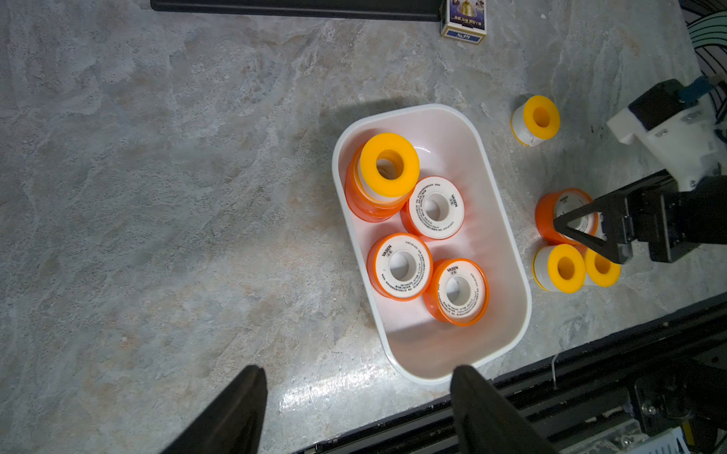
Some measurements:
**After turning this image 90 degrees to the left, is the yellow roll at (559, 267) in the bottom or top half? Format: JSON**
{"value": "top"}

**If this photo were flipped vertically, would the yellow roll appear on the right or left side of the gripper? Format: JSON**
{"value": "right"}

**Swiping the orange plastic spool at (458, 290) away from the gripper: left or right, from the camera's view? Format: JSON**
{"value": "right"}

